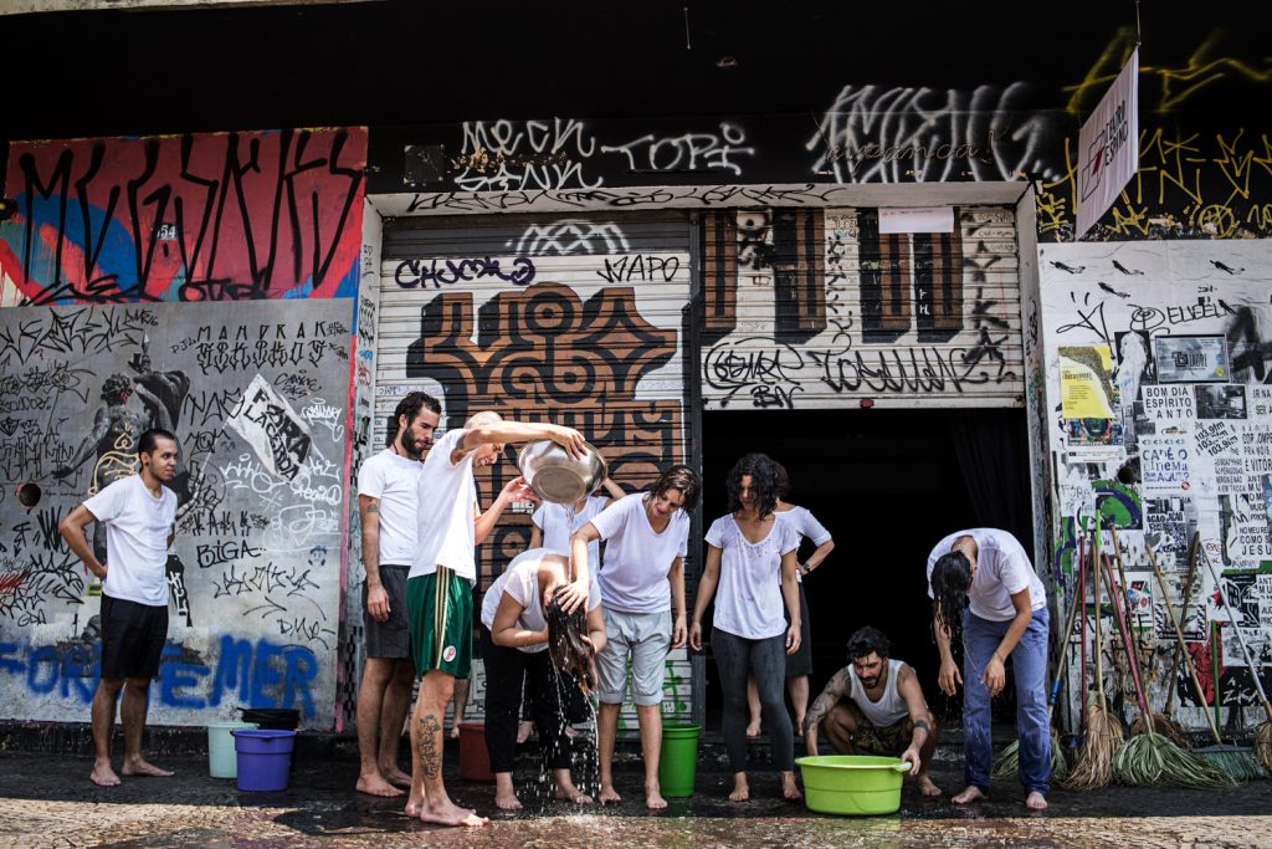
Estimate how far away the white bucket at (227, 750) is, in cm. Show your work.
Opposite edges: (232, 721), (232, 779)
True size ≈ 33.3 cm
Size in pixels = 779 - 721 = 58 px
Focal length ≈ 1080 px
Distance = focal length · true size / size in pixels = 1080 · 33.3 / 58 = 620.1 cm
